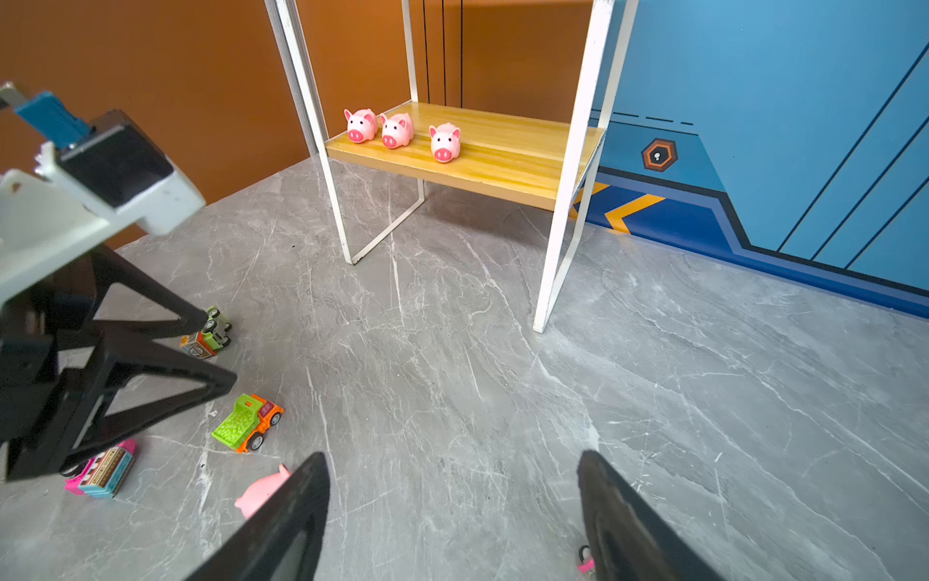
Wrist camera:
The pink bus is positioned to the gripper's left.
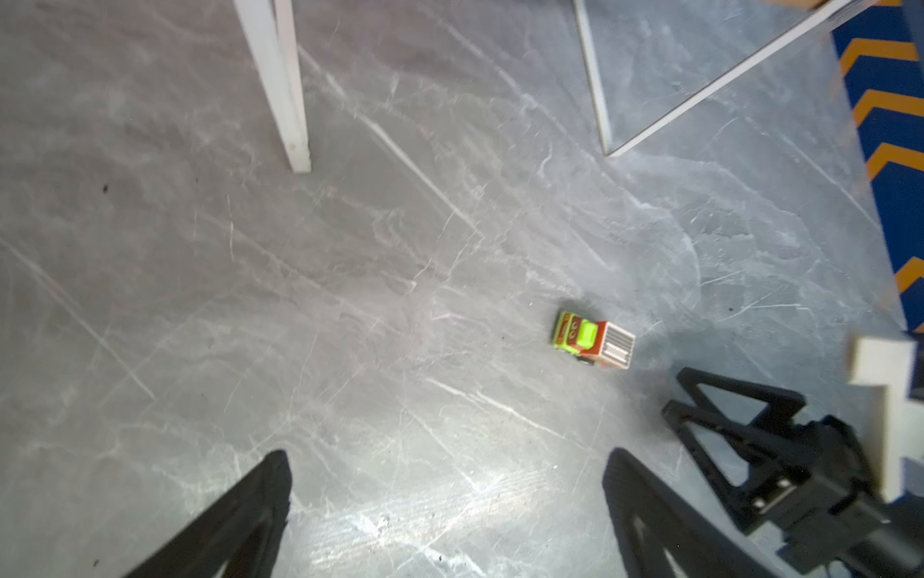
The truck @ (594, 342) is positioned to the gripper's right.
